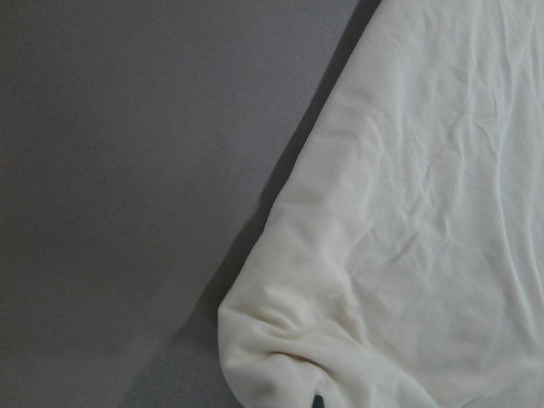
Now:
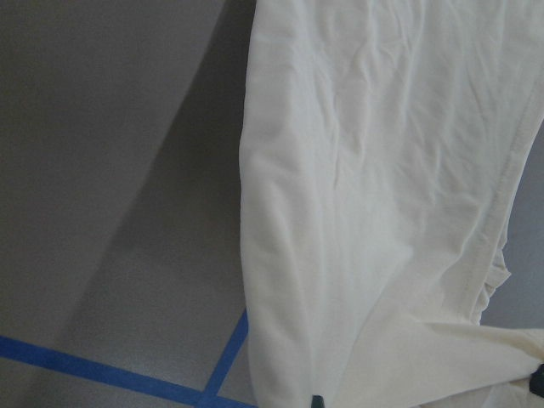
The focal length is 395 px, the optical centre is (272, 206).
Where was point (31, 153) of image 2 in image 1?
out of view
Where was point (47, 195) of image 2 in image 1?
out of view
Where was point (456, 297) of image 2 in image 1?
out of view
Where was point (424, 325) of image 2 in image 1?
out of view
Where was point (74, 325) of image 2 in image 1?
out of view
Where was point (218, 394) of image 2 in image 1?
out of view
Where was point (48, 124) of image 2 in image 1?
out of view
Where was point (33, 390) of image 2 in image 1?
out of view
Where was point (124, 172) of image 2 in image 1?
out of view
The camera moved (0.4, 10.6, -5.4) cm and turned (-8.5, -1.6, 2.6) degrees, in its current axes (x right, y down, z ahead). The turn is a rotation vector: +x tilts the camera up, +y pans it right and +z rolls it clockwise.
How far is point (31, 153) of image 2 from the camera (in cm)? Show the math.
Match in image 1: out of view, so can't triangulate
Estimated depth ≈ 19.3 cm
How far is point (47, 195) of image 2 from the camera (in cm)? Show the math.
Match in image 1: out of view, so can't triangulate
Estimated depth ≈ 19.9 cm
